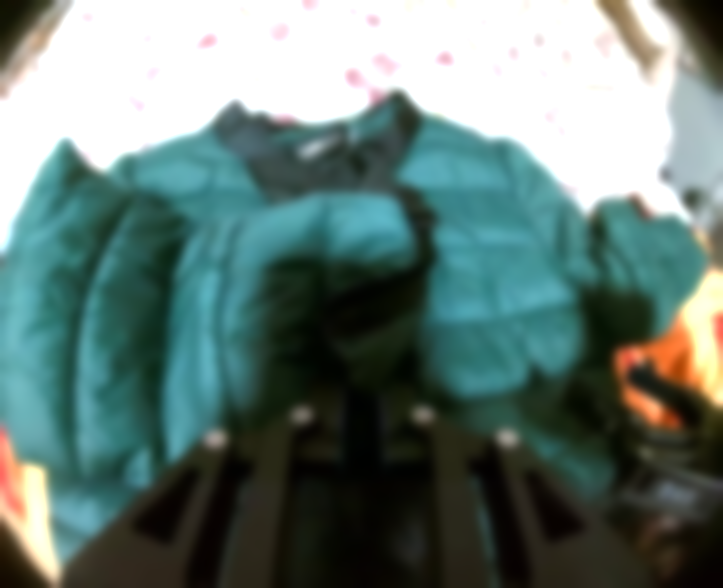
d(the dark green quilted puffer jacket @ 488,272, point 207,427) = 18.7 cm.
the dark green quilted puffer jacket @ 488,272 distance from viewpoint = 17.9 cm.
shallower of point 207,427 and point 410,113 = Point 207,427.
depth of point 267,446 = 6.0 cm.
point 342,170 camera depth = 18.6 cm.
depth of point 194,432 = 8.5 cm.
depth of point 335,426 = 7.2 cm.
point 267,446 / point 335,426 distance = 2.0 cm.
